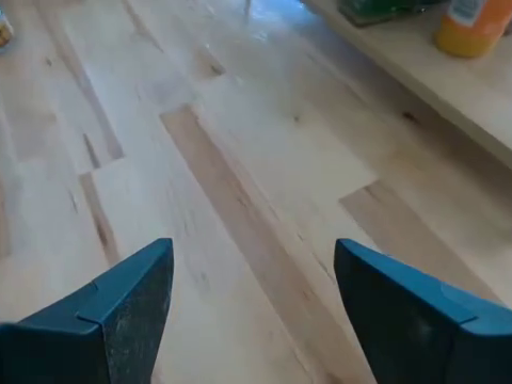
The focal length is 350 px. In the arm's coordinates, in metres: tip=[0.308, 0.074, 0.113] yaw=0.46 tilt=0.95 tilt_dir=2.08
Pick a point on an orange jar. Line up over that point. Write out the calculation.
Orange jar: pixel (476, 20)
Going straight down, the gripper lands at: (253, 338)
Offset right in the picture ≈ 0.181 m
Offset up in the picture ≈ 0.214 m
Picture right, in the arm's axes = (cos(yaw), sin(yaw)) = (cos(0.46), sin(0.46)) = (0.896, 0.444)
Picture up, in the arm's axes = (-sin(yaw), cos(yaw)) = (-0.444, 0.896)
Move = offset right × picture right + offset up × picture up = 0.181 × (0.896, 0.444) + 0.214 × (-0.444, 0.896) = (0.067, 0.272) m
Goal = tip + move = (0.308, 0.074) + (0.067, 0.272) = (0.375, 0.346) m
Distance to move = √(0.067² + 0.272²) = 0.280 m
Lined up before the move (within 0.02 m)? 0.280 ≥ 0.02, so no
